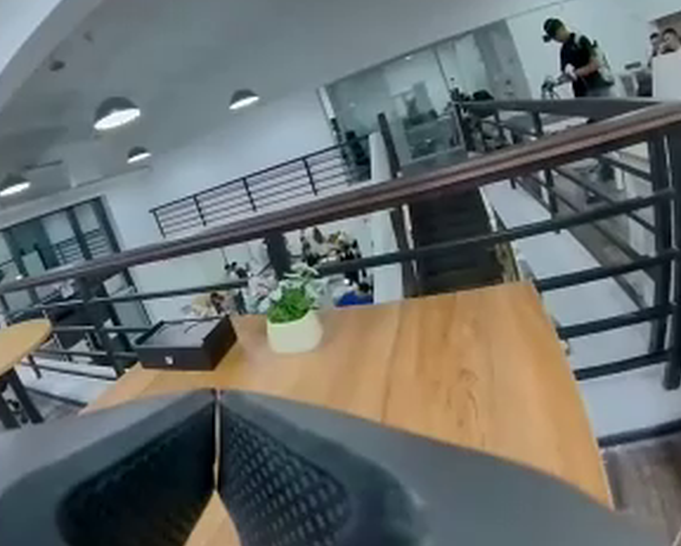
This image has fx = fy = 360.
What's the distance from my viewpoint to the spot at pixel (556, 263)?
The spot at pixel (556, 263) has a depth from the camera of 2245 millimetres.
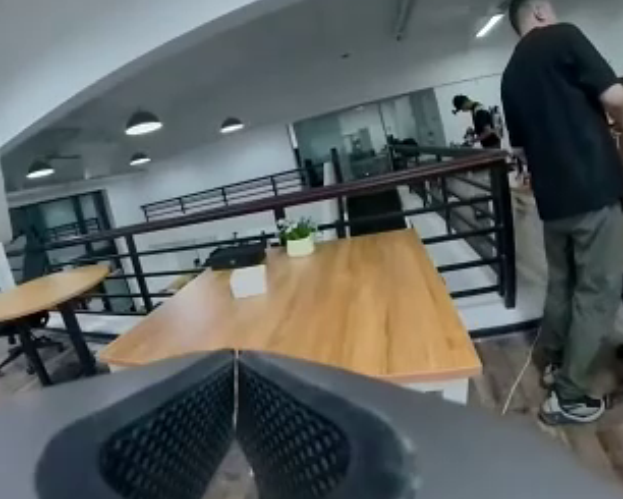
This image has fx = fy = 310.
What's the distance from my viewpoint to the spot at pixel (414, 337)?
The spot at pixel (414, 337) has a depth from the camera of 714 millimetres.
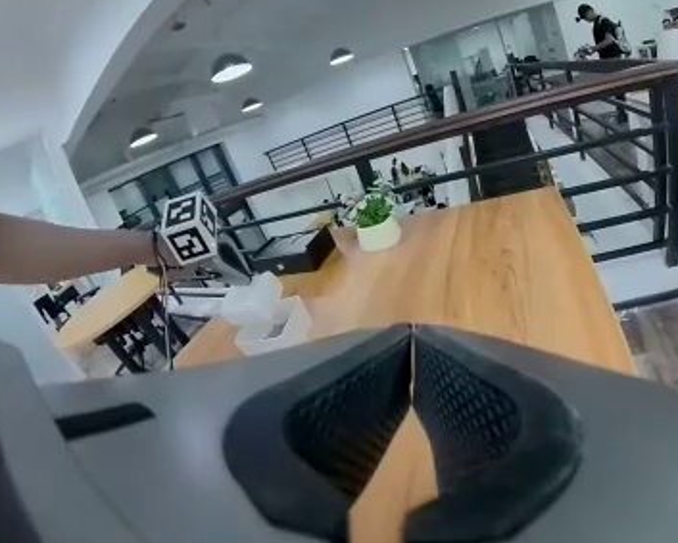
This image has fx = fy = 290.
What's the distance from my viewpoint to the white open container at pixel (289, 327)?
The white open container at pixel (289, 327) has a depth from the camera of 634 millimetres.
